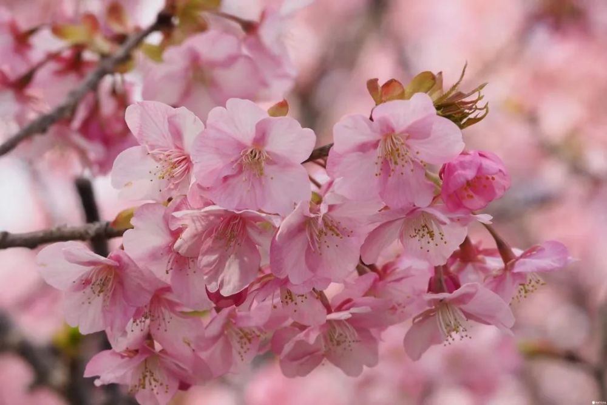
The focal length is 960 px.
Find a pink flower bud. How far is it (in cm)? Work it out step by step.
Location: (473, 180)
Edges: (441, 192), (505, 168)
Size in the image = √((505 - 441)² + (192 - 168)²) = 68 px
True size ≈ 1.6 cm
Depth = focal length × true size / size in the image = 960 × 1.6 / 68 = 22.6 cm
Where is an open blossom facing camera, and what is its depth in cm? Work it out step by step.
Location: (393, 151)
Edges: (329, 174), (457, 127)
Size in the image = √((457 - 329)² + (174 - 127)²) = 136 px
True size ≈ 3.3 cm
Depth = focal length × true size / size in the image = 960 × 3.3 / 136 = 23.3 cm
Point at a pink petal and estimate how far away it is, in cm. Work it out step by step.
Location: (291, 247)
Edges: (289, 279), (298, 204)
Size in the image = √((298 - 289)² + (279 - 204)²) = 76 px
True size ≈ 1.8 cm
Depth = focal length × true size / size in the image = 960 × 1.8 / 76 = 22.7 cm
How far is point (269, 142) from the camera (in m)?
0.23
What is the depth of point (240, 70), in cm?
33.0
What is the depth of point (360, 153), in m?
0.23
